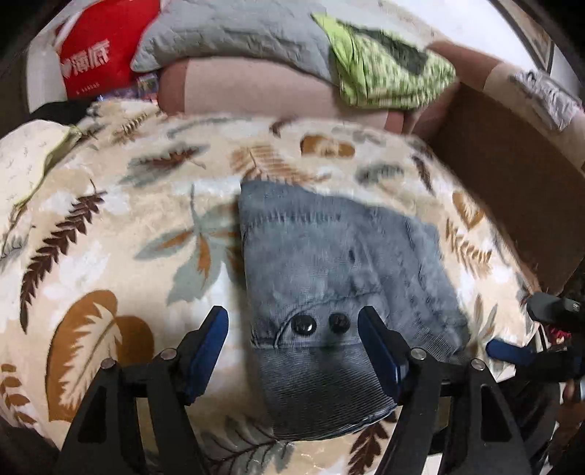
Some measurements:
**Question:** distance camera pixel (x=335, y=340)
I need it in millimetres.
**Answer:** 137 mm from the camera.

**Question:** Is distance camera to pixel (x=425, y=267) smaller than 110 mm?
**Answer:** No

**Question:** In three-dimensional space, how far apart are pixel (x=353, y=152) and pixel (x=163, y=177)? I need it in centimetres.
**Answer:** Roughly 38.2 cm.

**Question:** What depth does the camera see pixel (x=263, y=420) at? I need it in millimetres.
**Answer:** About 128 mm.

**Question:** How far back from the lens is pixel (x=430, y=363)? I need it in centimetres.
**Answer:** Its depth is about 6.3 cm.

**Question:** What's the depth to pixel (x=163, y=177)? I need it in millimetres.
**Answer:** About 268 mm.

